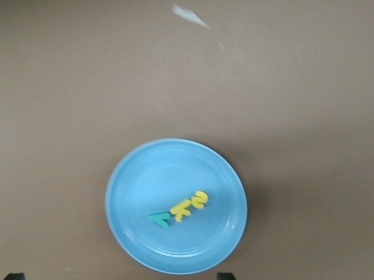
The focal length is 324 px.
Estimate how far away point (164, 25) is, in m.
0.437
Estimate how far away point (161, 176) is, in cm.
46.6
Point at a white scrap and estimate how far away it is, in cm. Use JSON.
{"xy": [190, 15], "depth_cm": 42.8}
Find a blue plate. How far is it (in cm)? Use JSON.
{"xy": [148, 171], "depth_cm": 46.7}
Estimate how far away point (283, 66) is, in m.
0.414
